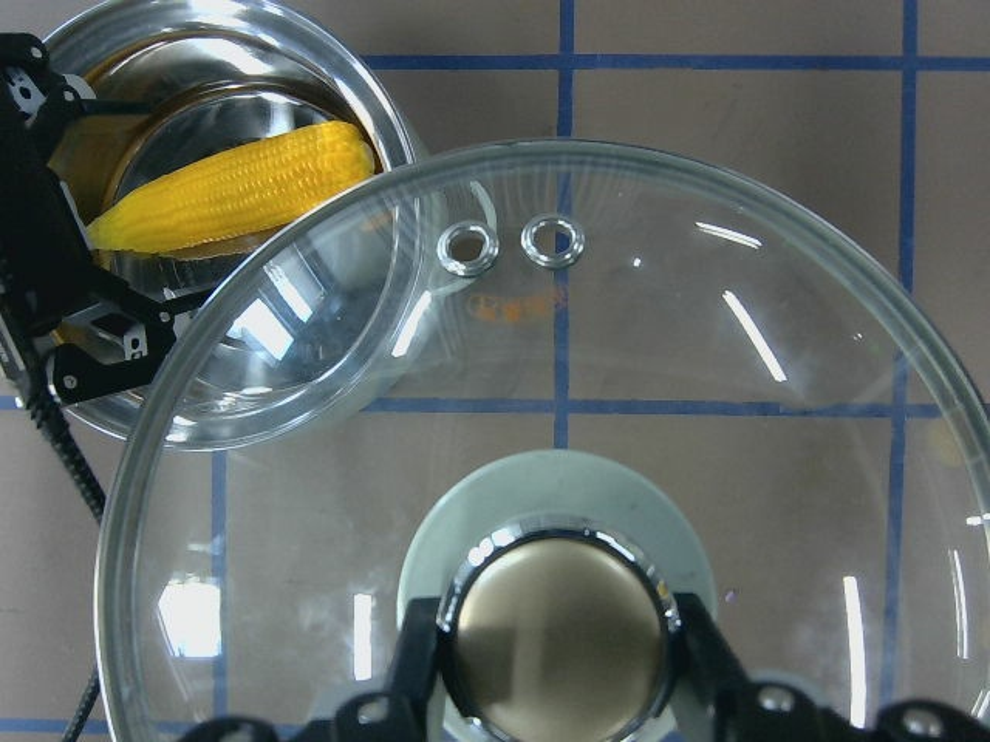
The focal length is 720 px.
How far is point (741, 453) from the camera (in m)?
0.499
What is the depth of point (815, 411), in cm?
48.0
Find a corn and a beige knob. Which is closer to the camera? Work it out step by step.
Corn: pixel (256, 186), depth: about 40.1 cm
Beige knob: pixel (562, 626), depth: about 13.7 cm
Depths: 13.7 < 40.1
Closer to the camera: beige knob
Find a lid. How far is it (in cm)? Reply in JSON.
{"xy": [802, 418], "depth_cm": 49.2}
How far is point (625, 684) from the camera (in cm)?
13.4
